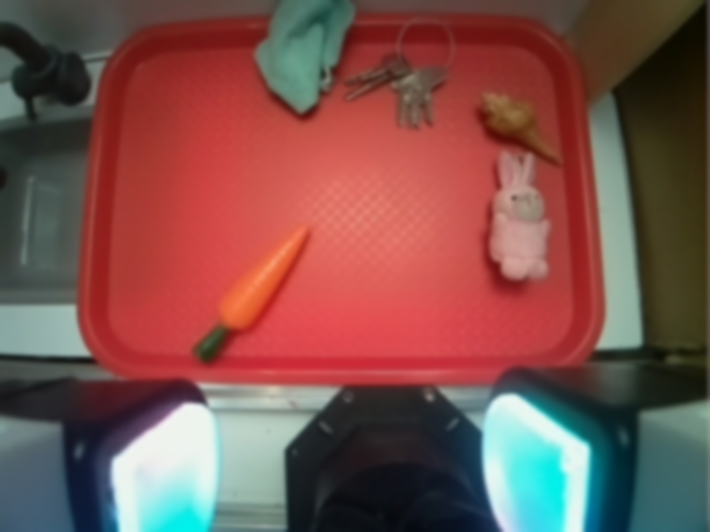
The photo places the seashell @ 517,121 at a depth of 28.3 cm.
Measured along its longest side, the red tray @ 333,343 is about 41.7 cm.
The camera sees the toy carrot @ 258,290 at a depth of 28.4 cm.
